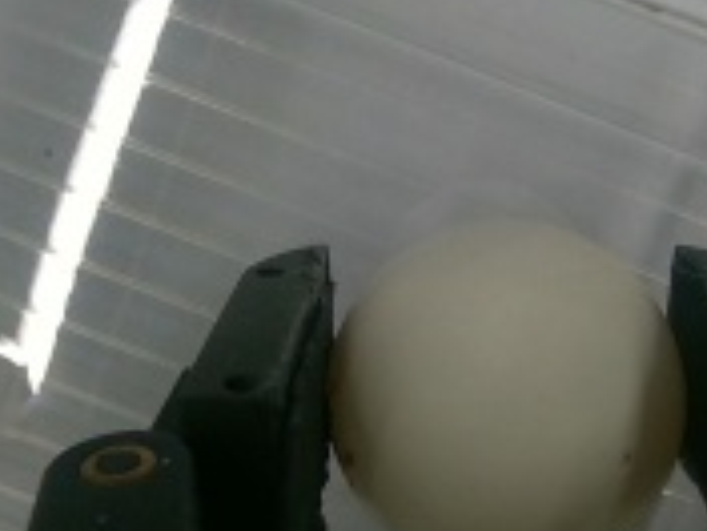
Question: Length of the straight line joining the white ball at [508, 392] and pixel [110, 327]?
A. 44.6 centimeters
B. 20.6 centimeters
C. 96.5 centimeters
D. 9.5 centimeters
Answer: D. 9.5 centimeters

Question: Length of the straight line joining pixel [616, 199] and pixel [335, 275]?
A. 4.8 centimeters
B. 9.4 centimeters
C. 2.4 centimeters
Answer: A. 4.8 centimeters

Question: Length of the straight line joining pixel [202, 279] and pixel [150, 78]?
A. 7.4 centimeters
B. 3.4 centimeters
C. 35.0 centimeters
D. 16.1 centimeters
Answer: B. 3.4 centimeters

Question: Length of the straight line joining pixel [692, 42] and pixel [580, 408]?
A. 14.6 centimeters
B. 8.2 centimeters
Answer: B. 8.2 centimeters

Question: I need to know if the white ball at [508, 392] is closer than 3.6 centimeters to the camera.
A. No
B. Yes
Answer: A. No

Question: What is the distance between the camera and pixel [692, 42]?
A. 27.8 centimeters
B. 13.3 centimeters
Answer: B. 13.3 centimeters

